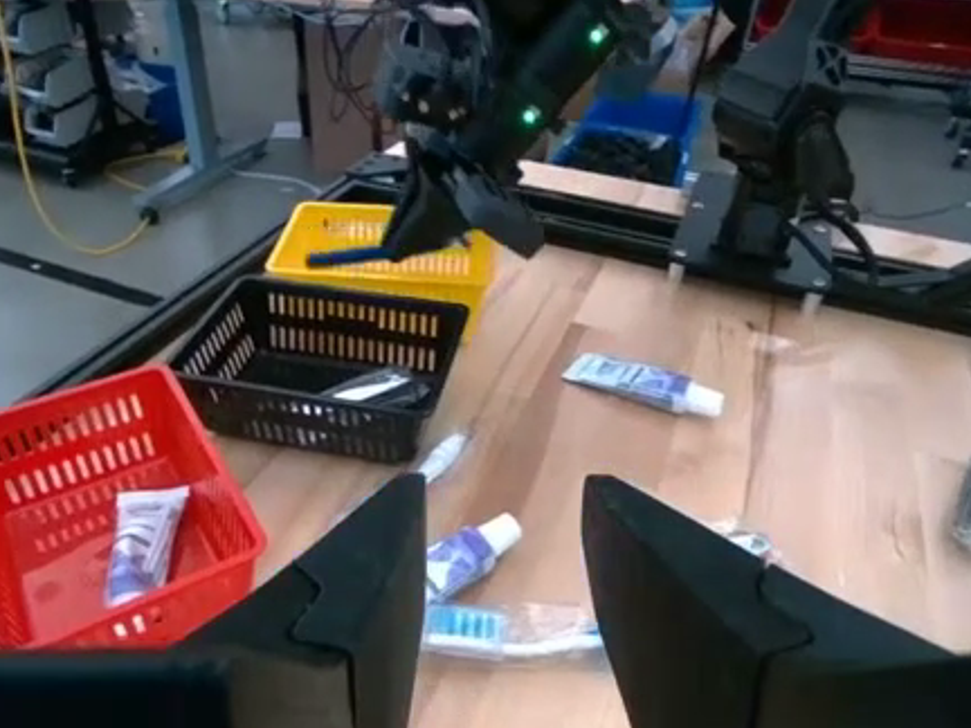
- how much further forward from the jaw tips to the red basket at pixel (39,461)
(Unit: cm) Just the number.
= 23.9
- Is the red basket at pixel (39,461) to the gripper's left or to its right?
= left
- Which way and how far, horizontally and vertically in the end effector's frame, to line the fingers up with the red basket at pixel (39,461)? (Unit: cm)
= left by 21.8, then down by 10.8
